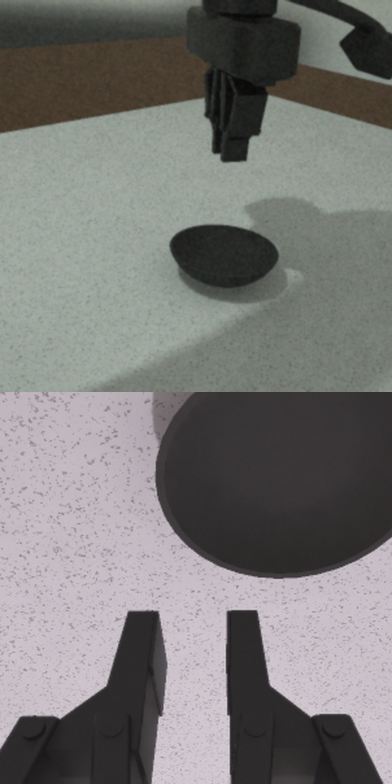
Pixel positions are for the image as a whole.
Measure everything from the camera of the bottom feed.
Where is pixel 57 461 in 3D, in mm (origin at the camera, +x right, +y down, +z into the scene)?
(-53, -48, 218)

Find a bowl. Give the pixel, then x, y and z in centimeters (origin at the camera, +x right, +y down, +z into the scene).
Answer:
(294, 463), at (3.8, -4.8, 21.2)

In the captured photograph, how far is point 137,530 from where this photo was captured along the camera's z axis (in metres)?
0.243

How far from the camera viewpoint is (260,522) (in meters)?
0.227

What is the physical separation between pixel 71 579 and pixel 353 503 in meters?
0.133

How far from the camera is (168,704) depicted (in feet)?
1.135

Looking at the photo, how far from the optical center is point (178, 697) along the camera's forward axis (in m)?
0.341

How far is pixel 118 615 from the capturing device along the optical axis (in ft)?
0.935

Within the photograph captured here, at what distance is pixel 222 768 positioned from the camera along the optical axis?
0.410 meters

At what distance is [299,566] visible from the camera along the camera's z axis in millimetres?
226

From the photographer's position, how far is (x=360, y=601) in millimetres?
276

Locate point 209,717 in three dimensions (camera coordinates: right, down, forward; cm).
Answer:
(0.9, 8.2, 35.7)
